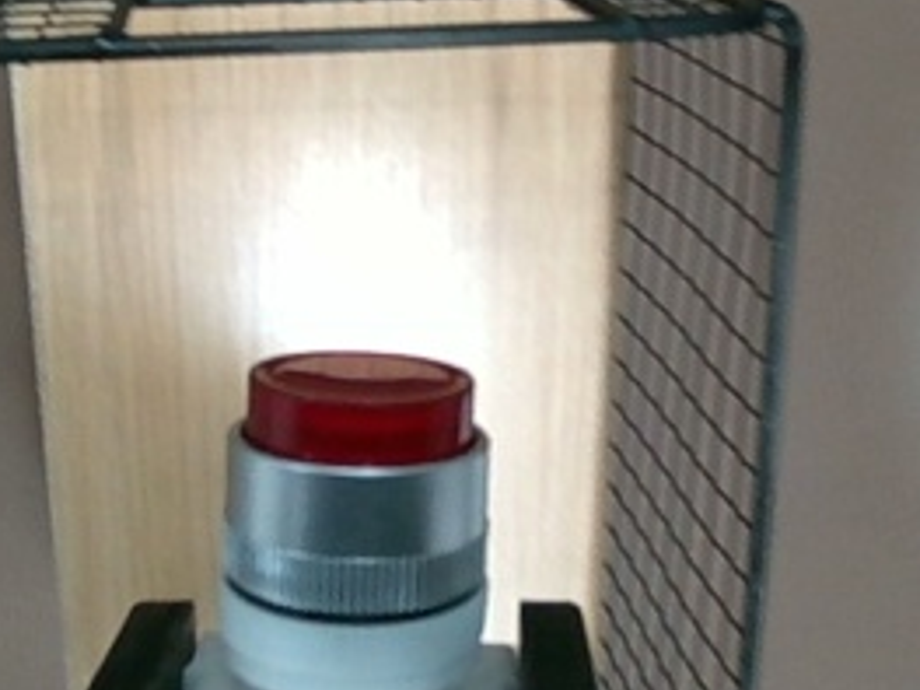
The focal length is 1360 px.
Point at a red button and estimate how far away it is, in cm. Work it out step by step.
Position in the image: (323, 408)
Endpoints: (250, 408), (470, 408)
Size in the image = 470 - 250 = 220 px
Real size ≈ 2.3 cm
Depth = focal length · real size / size in the image = 1360 · 2.3 / 220 = 14.2 cm
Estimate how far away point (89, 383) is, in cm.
34.7
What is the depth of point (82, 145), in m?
0.329
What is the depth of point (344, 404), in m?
0.135
